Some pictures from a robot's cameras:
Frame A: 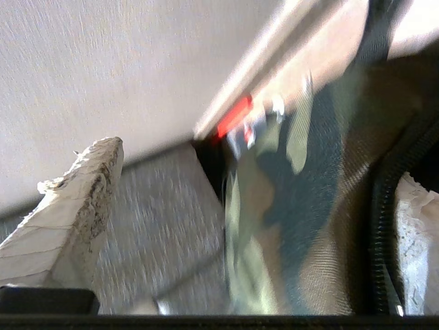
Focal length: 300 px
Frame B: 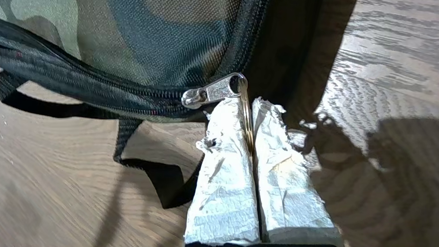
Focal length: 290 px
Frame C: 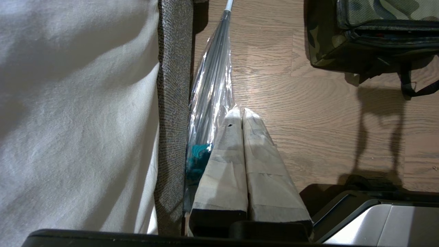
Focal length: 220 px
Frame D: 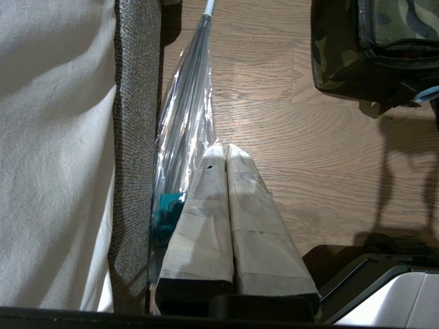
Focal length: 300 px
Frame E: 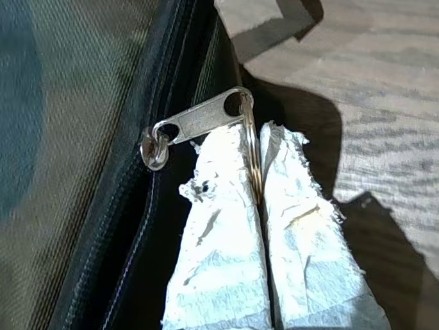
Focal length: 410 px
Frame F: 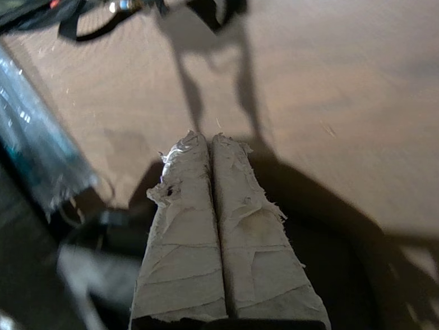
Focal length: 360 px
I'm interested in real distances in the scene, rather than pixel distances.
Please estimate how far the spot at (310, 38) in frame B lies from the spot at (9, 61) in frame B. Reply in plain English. Measured point to point, the spot at (310, 38) in frame B and the spot at (9, 61) in frame B are 25.3 centimetres apart.
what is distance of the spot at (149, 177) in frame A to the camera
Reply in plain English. The distance between the lens and the spot at (149, 177) in frame A is 62.3 centimetres.
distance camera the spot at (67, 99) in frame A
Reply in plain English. The camera is separated from the spot at (67, 99) in frame A by 30.4 centimetres.
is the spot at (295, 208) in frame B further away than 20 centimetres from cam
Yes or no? No.
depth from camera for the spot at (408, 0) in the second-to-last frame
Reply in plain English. The range from the camera to the spot at (408, 0) in the second-to-last frame is 26.3 centimetres.
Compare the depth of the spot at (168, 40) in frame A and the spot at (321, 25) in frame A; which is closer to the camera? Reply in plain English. Out of the spot at (168, 40) in frame A and the spot at (321, 25) in frame A, closest to the camera is the spot at (168, 40) in frame A.
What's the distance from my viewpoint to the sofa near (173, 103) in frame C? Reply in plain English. Seen from the camera, the sofa near (173, 103) in frame C lies at a depth of 34.0 centimetres.
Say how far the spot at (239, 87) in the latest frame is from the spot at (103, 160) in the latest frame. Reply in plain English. Going straight from the spot at (239, 87) in the latest frame to the spot at (103, 160) in the latest frame covers 38.1 centimetres.
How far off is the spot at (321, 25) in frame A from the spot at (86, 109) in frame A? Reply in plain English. Going straight from the spot at (86, 109) in frame A to the spot at (321, 25) in frame A covers 30.8 centimetres.
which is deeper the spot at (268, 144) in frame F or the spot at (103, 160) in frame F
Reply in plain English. Depth comparison of the spot at (268, 144) in frame F and the spot at (103, 160) in frame F: the farther is the spot at (103, 160) in frame F.
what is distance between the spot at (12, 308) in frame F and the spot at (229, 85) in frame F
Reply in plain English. In the real scene, the spot at (12, 308) in frame F and the spot at (229, 85) in frame F are separated by 66.9 centimetres, point to point.
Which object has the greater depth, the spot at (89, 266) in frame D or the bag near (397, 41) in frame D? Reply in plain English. Given the spot at (89, 266) in frame D and the bag near (397, 41) in frame D, the farther one from the lens is the bag near (397, 41) in frame D.
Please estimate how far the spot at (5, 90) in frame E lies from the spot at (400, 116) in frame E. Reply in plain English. Measured in 3D, the distance from the spot at (5, 90) in frame E to the spot at (400, 116) in frame E is 21.5 centimetres.
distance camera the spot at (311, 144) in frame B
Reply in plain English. The z-distance from the camera to the spot at (311, 144) in frame B is 28.4 centimetres.
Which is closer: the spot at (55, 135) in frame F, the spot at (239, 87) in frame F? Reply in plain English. Between the spot at (55, 135) in frame F and the spot at (239, 87) in frame F, the one that comes first in depth is the spot at (239, 87) in frame F.
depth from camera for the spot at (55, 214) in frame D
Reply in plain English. From where the picture was taken, the spot at (55, 214) in frame D is about 16.2 centimetres away.
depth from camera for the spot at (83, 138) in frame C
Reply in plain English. The estimated depth of the spot at (83, 138) in frame C from the camera is 13.8 centimetres.
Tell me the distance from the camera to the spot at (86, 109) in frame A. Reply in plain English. The spot at (86, 109) in frame A appears at a camera distance of 34.5 centimetres.
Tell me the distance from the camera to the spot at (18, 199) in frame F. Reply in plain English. The spot at (18, 199) in frame F sits 76.9 centimetres from the camera.
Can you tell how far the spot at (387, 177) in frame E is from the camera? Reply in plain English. The spot at (387, 177) in frame E sits 24.8 centimetres from the camera.
